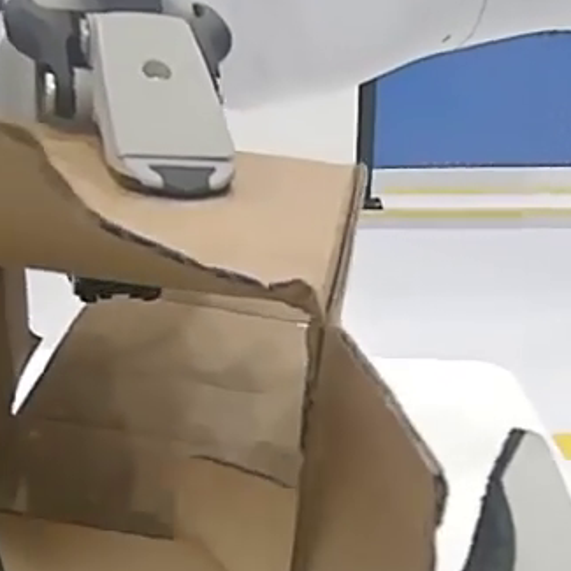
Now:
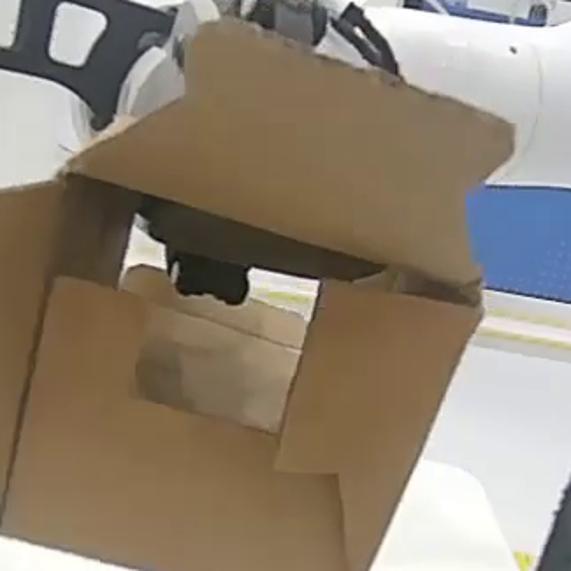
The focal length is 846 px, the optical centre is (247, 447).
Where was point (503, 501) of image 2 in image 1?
[550, 385]
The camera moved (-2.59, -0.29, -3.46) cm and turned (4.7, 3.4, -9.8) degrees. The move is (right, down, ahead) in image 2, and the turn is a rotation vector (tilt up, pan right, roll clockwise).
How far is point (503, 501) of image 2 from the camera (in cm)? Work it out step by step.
In image 1: (550, 385)
Lens distortion: small
Corrected for the turn = (550, 385) rotated by (-4.7, -3.4, 9.8) degrees = (495, 502)
Disparity in x = 495 - 503 = -8 px, too small to triangulate
Depth by eye ≈ 199.8 cm
